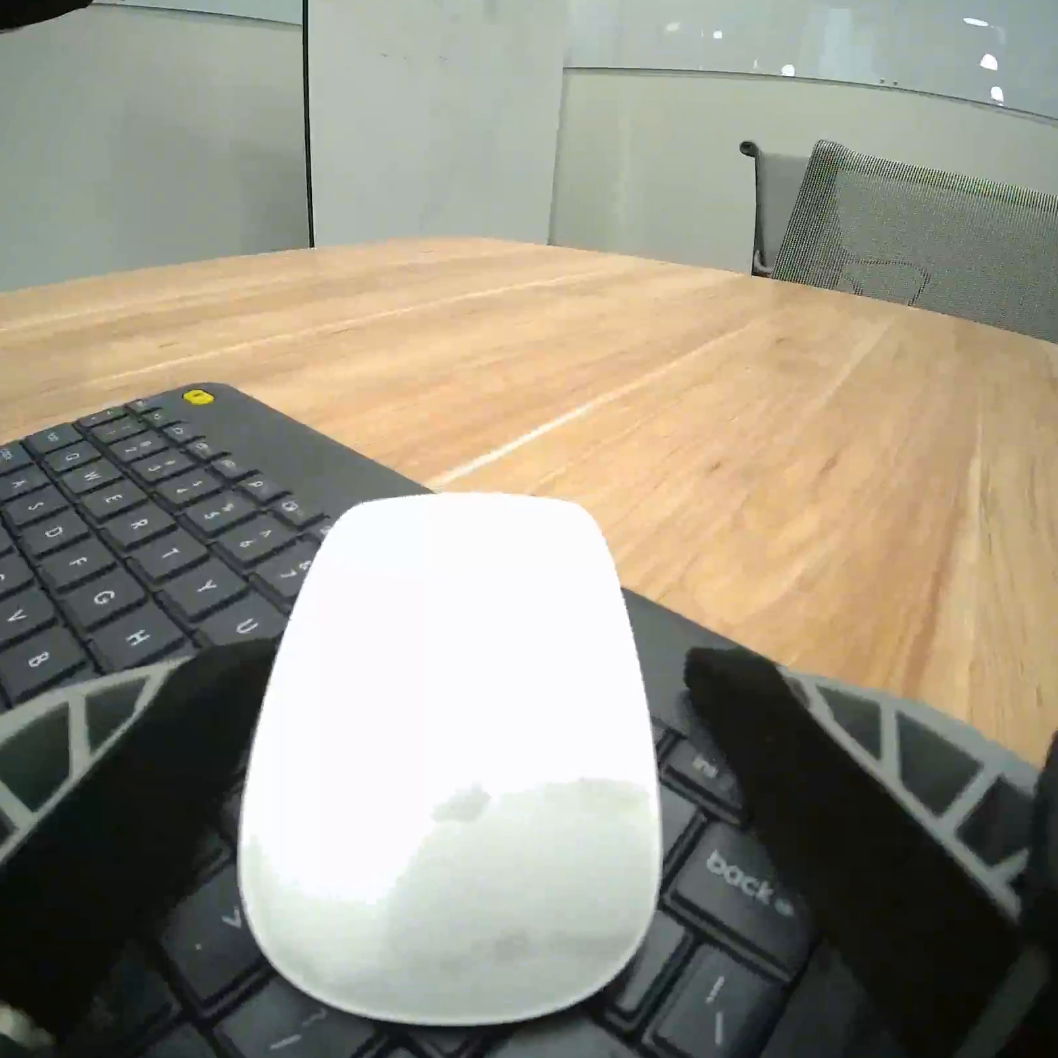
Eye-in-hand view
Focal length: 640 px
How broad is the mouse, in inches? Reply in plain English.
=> My estimate is 2.2 in.
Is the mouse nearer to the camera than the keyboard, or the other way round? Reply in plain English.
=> The mouse is nearer the lens.
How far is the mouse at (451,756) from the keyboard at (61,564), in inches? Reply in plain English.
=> ~4.6 in
